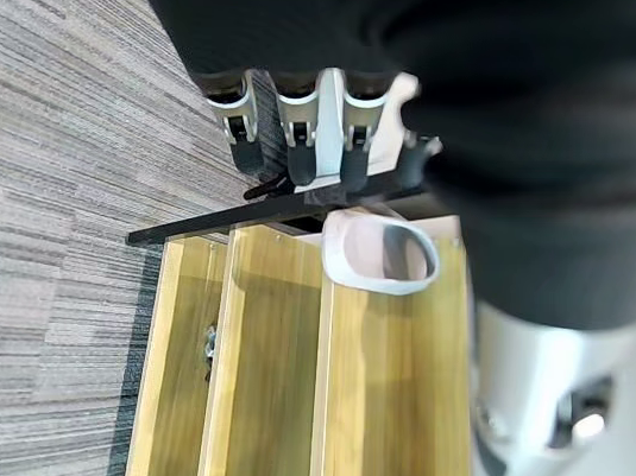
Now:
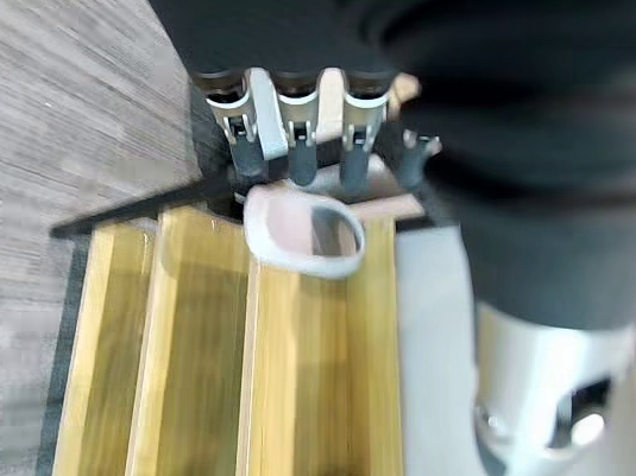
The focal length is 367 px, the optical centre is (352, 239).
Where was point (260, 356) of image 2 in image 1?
[332, 372]
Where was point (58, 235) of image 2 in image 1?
[133, 242]
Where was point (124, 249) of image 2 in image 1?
[192, 257]
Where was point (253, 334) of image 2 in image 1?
[326, 351]
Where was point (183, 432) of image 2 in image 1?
[249, 436]
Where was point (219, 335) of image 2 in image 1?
[281, 344]
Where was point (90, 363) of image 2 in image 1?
[162, 364]
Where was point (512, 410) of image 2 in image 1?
on the gripper
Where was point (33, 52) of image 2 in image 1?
[115, 72]
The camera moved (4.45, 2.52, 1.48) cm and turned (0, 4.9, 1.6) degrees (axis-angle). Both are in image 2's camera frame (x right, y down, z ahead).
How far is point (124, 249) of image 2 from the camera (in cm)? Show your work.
Same point in image 1: (192, 257)
Lens distortion: small
Without the rotation = (192, 257) rotated by (0, -4.9, -1.6) degrees = (154, 263)
Parallax in x = 154 − 124 = 30 px
Pixels from centre = 154 − 352 = -198 px
Depth = (focal length × move right − pixels from centre × move ahead) / parallax = (367 × 4.45 − (-198) × 1.48) / 30 = (1633.15 − (-293.04)) / 30 = 1926.19 / 30 = 64.2 cm
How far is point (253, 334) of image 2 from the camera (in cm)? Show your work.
Same point in image 1: (326, 351)
Lens distortion: small
Without the rotation = (326, 351) rotated by (0, -4.9, -1.6) degrees = (297, 353)
Parallax in x = 297 − 253 = 44 px
Pixels from centre = 297 − 352 = -55 px
Depth = (focal length × move right − pixels from centre × move ahead) / parallax = (367 × 4.45 − (-55) × 1.48) / 44 = (1633.15 − (-81.4)) / 44 = 1714.55 / 44 = 39.0 cm
